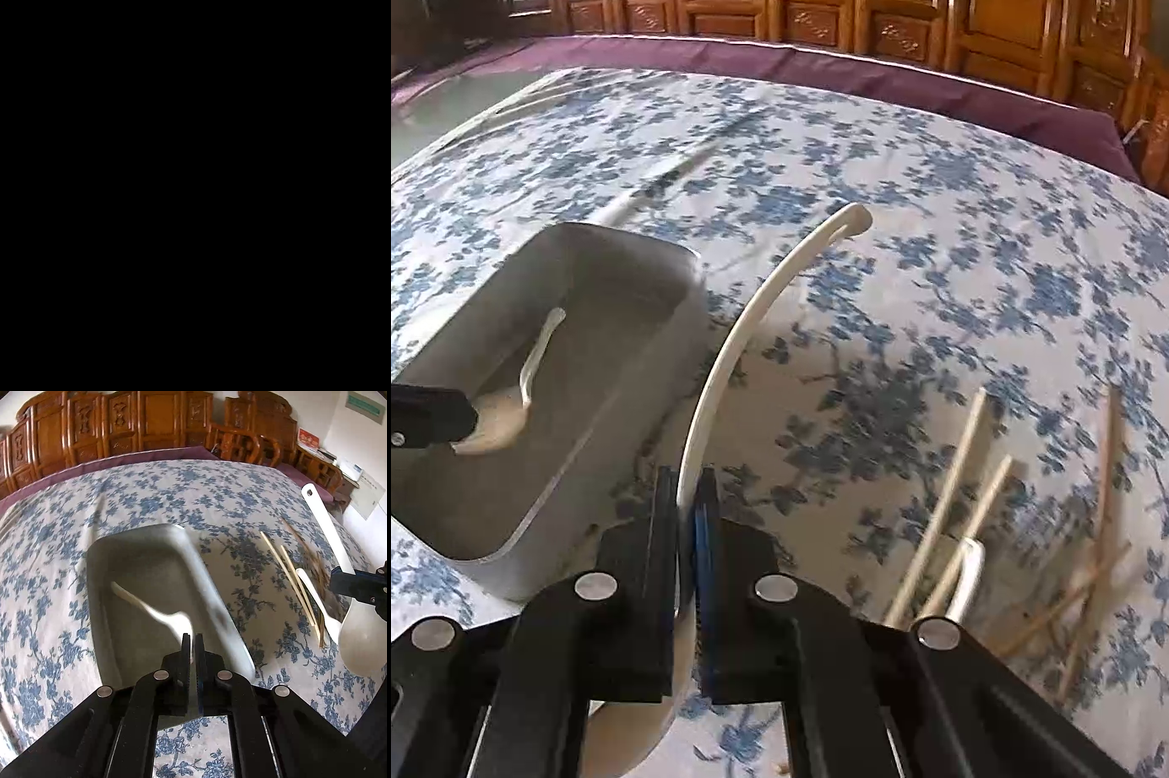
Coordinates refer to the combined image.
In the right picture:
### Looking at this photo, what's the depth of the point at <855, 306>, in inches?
The point at <855, 306> sits about 13.1 in away.

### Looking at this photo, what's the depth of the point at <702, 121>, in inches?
The point at <702, 121> sits about 20.0 in away.

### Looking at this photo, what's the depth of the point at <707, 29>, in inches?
The point at <707, 29> sits about 43.7 in away.

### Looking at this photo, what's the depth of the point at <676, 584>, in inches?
The point at <676, 584> sits about 3.3 in away.

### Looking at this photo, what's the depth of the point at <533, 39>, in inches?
The point at <533, 39> sits about 47.6 in away.

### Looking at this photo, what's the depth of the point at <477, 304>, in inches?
The point at <477, 304> sits about 10.1 in away.

